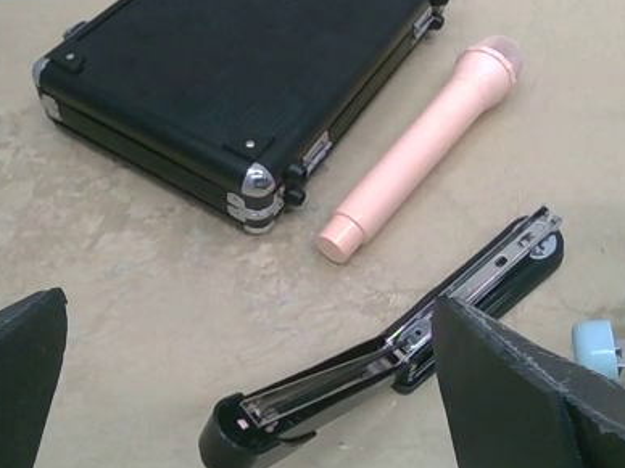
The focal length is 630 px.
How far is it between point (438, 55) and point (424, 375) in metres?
0.296

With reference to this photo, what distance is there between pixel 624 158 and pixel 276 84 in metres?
0.270

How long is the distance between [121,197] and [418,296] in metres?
0.218

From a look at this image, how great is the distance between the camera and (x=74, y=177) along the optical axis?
0.453 meters

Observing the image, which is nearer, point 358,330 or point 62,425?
point 62,425

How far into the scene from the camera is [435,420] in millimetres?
364

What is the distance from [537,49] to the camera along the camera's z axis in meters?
0.552

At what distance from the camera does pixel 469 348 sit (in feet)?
0.408

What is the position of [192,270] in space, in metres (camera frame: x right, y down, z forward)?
(-0.079, 0.024, 0.412)

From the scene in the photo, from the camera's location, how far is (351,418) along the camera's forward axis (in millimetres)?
362

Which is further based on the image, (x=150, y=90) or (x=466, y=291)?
(x=150, y=90)

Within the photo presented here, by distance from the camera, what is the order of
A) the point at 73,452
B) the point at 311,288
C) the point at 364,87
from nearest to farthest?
1. the point at 73,452
2. the point at 311,288
3. the point at 364,87

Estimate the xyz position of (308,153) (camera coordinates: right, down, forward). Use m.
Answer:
(-0.003, -0.054, 0.417)

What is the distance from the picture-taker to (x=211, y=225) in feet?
1.421

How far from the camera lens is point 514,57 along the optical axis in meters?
0.483

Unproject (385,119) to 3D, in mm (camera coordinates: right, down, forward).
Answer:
(58, -90, 496)

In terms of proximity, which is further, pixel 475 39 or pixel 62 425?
pixel 475 39

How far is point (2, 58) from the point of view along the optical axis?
52.6 cm

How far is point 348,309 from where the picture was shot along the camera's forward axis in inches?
15.80

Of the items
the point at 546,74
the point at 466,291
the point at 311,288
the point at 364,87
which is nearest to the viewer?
the point at 466,291

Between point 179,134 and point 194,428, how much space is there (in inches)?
7.11

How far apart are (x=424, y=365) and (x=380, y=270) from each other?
74mm

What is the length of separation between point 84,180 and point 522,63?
0.375 meters
